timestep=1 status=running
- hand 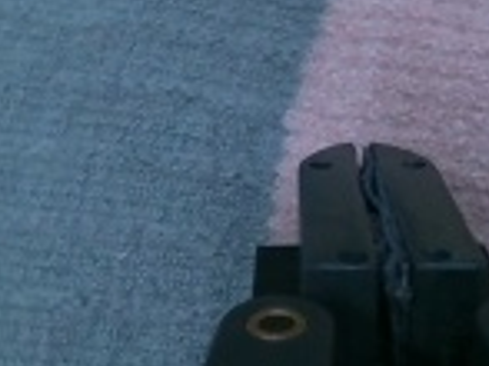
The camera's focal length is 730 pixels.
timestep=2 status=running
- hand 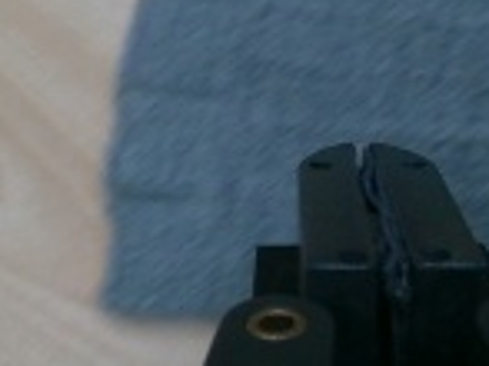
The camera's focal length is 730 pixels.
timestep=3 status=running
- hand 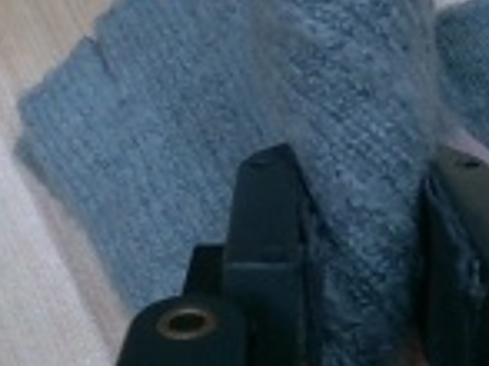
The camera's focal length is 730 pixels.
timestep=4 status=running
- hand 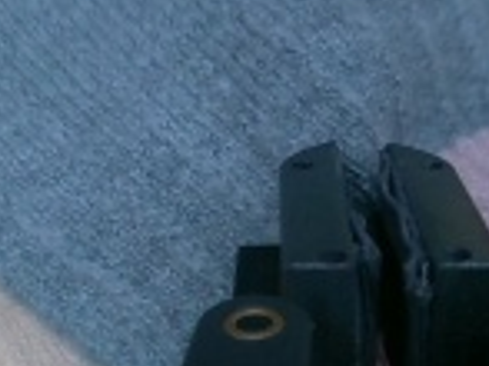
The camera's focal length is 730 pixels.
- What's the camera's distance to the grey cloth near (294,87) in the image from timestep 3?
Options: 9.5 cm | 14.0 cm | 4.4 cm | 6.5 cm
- 9.5 cm
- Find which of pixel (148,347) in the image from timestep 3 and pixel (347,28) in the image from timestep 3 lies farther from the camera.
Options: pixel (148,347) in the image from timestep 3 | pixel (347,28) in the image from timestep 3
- pixel (347,28) in the image from timestep 3
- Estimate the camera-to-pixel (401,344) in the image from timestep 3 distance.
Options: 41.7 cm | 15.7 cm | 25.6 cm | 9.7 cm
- 9.7 cm
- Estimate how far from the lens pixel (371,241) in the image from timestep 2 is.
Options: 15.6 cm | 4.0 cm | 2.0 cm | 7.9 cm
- 7.9 cm
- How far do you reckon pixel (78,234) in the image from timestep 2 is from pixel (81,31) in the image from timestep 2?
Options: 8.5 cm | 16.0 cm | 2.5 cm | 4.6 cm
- 4.6 cm
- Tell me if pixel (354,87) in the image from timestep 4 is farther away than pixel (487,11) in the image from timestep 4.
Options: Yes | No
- No
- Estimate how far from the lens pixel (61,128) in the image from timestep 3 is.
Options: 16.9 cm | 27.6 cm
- 16.9 cm
